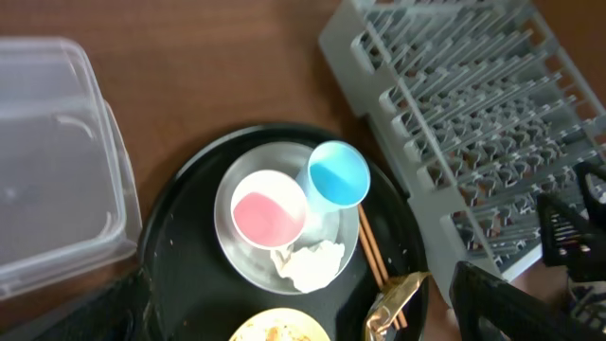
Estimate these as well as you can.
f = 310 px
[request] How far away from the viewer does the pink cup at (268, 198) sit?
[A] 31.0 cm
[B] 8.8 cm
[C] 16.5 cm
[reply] A
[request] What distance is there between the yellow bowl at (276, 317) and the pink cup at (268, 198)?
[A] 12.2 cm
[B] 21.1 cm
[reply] A
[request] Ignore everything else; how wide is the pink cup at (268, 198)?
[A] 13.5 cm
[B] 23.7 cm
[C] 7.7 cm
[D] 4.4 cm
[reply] C
